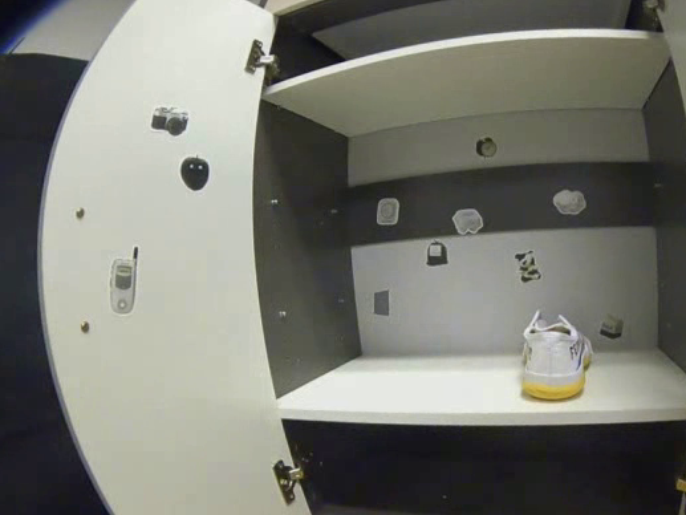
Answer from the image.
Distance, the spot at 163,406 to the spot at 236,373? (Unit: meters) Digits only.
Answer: 0.109
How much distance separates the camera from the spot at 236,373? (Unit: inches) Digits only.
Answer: 16.7
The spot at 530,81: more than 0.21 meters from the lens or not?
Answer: Yes
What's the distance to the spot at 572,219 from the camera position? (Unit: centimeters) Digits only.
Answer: 57.1
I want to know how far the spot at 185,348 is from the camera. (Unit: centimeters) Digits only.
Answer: 36.5
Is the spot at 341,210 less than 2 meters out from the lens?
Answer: Yes
